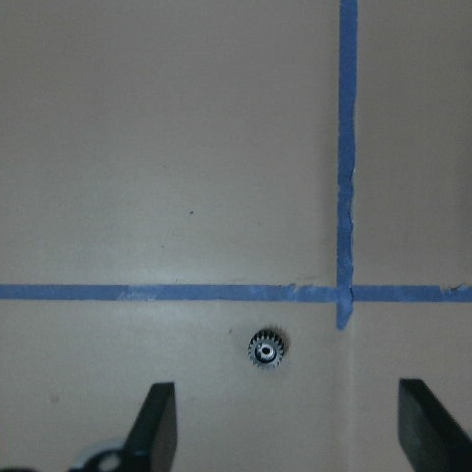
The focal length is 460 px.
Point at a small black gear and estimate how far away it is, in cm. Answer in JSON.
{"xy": [265, 345], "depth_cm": 28.2}
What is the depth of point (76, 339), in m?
0.304
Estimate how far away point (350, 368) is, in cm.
28.5
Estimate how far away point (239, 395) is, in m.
0.295
